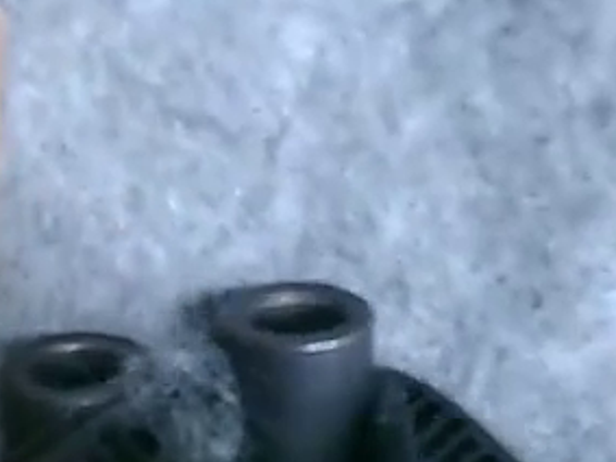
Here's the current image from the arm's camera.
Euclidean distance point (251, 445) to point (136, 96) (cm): 4.7
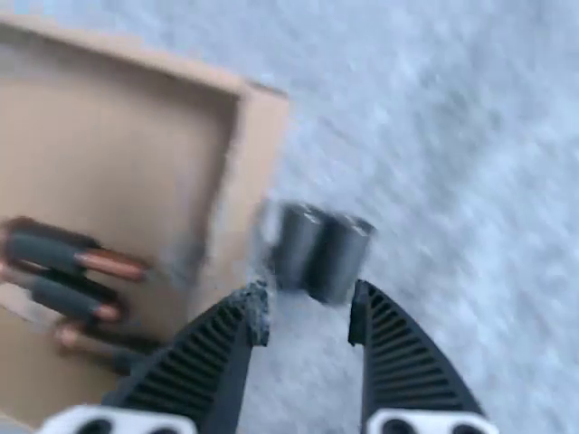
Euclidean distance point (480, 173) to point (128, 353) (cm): 17.8
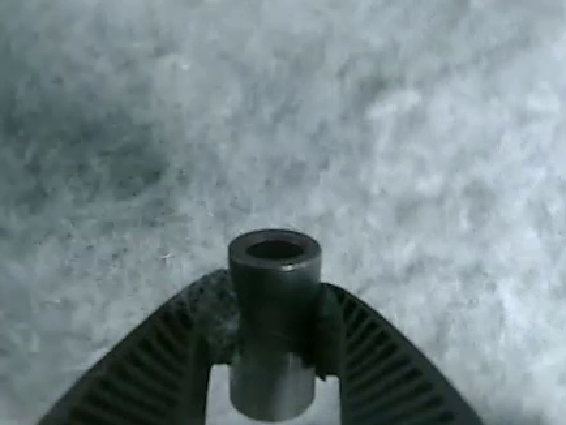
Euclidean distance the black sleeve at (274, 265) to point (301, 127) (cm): 7.4
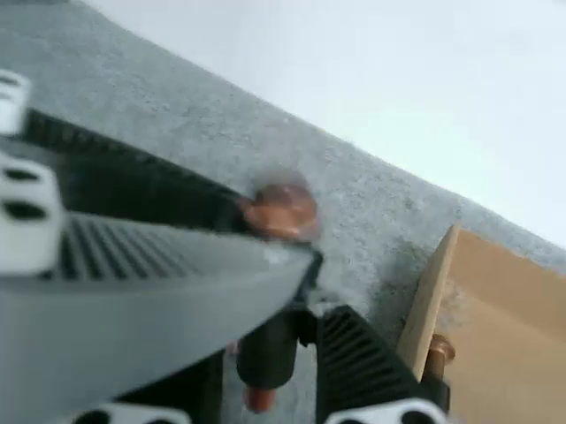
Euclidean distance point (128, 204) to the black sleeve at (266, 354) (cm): 5.7
